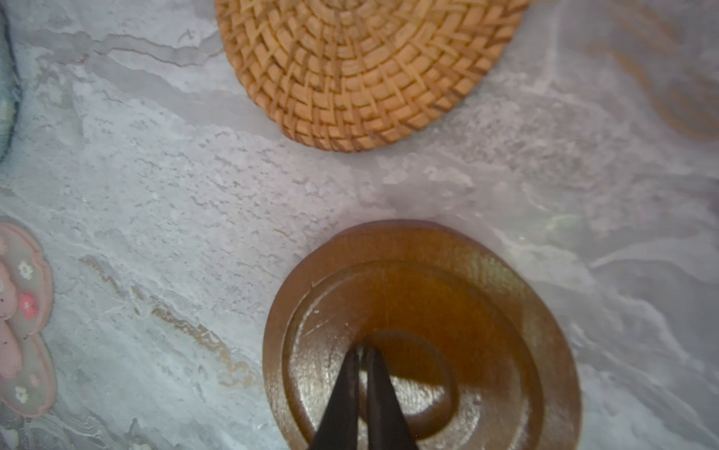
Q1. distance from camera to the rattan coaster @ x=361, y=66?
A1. Approx. 8 cm.

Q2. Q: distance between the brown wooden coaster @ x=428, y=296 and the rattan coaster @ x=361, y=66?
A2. Approx. 7 cm.

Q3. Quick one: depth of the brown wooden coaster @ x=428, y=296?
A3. Approx. 8 cm.

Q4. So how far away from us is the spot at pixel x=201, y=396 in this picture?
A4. Approx. 13 cm.

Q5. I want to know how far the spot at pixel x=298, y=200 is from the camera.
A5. Approx. 10 cm.

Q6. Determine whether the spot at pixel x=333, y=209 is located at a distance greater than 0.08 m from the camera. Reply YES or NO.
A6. YES.

